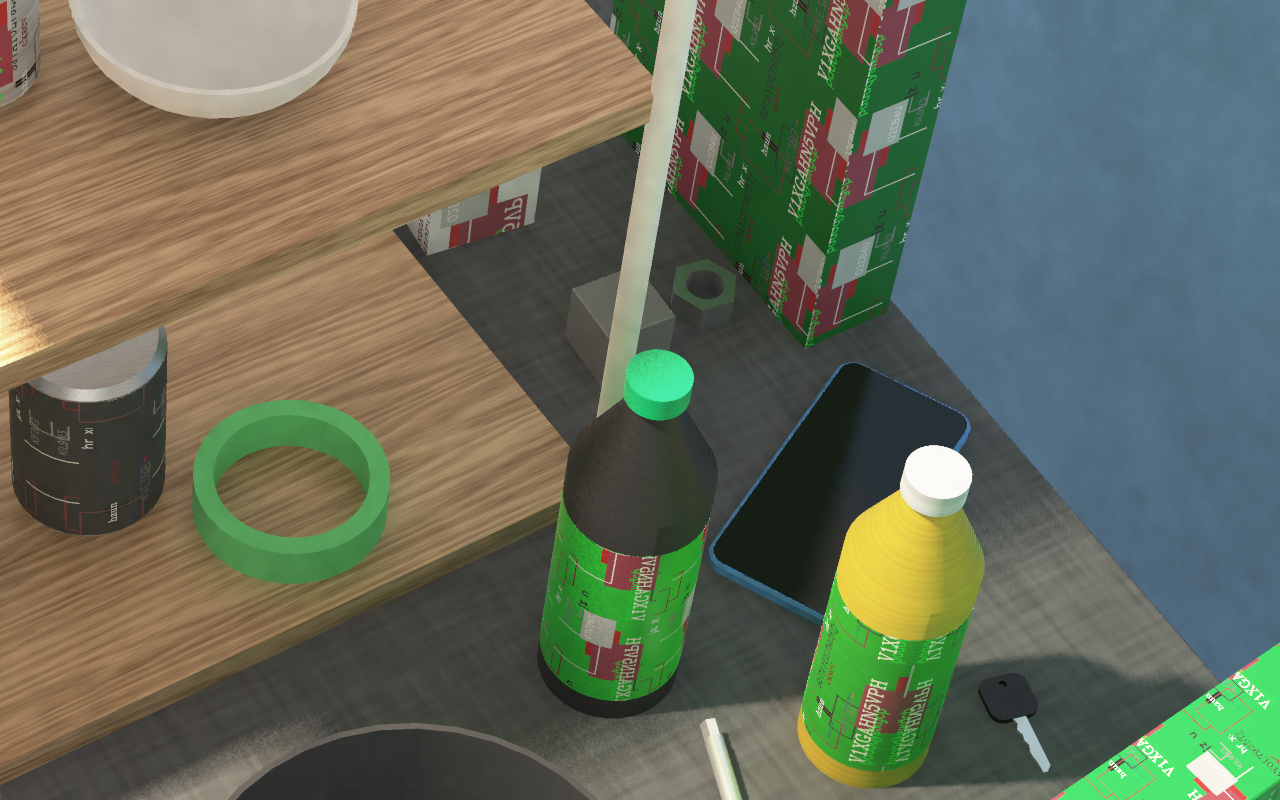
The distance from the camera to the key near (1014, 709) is 5.6 ft.
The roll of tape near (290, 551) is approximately 0.3 ft in width.
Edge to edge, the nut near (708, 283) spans 0.1 ft.
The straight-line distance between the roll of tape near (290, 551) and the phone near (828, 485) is 0.9 ft.
